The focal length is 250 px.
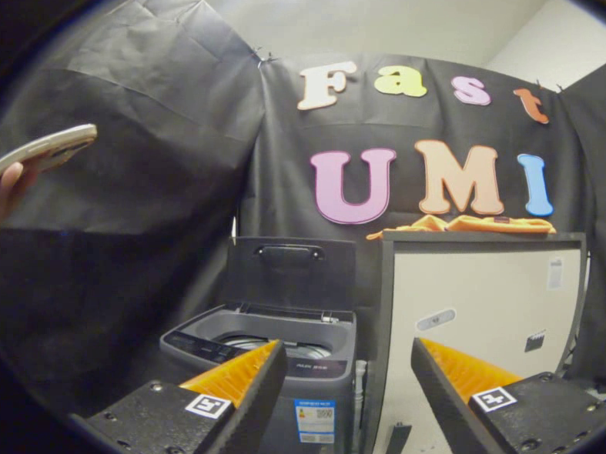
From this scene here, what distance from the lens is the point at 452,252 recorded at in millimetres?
267

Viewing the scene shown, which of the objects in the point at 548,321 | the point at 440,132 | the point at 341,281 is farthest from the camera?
the point at 440,132

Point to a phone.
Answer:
(38, 152)

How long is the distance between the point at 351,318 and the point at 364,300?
214mm

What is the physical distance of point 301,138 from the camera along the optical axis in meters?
0.92

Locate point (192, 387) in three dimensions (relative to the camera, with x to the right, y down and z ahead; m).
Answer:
(-0.053, 0.076, 0.079)

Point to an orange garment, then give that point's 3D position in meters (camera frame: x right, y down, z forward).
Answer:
(465, 225), at (0.198, -0.005, 0.265)

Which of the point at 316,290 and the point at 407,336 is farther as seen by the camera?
the point at 316,290

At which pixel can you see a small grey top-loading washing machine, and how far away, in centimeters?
(290, 387), 30.6 centimeters

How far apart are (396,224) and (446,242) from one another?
0.53 m

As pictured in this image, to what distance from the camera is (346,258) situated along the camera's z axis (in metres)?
0.60

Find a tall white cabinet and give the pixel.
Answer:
(484, 298)

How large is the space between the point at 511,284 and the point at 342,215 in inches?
24.92

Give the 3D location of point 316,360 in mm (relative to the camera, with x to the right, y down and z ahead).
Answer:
(12, 254, 367)

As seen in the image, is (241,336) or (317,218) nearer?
(241,336)

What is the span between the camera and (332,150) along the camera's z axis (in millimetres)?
880

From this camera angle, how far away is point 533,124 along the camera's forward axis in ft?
2.11

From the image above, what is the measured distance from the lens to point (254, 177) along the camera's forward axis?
0.89m

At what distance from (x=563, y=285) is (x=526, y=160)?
0.74 m

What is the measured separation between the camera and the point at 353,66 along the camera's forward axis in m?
0.92

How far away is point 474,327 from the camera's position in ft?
0.82
